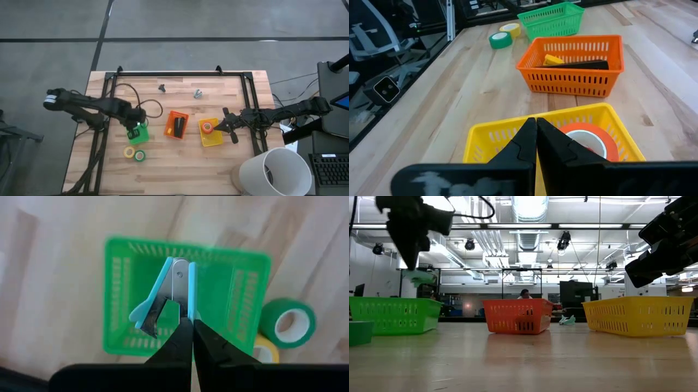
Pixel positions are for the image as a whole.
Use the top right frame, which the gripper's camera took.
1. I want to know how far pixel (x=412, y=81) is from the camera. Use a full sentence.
In camera coordinates, pixel (x=412, y=81) has a depth of 16.9 in.
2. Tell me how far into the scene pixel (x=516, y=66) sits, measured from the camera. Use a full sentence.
Measured from the camera, pixel (x=516, y=66) is 10.9 in away.
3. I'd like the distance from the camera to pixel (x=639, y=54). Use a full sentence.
Along the camera's viewing axis, pixel (x=639, y=54) is 13.3 in out.
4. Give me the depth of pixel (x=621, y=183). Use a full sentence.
By my estimate, pixel (x=621, y=183) is 1.4 in from the camera.
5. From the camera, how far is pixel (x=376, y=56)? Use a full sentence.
Along the camera's viewing axis, pixel (x=376, y=56) is 71.5 in out.
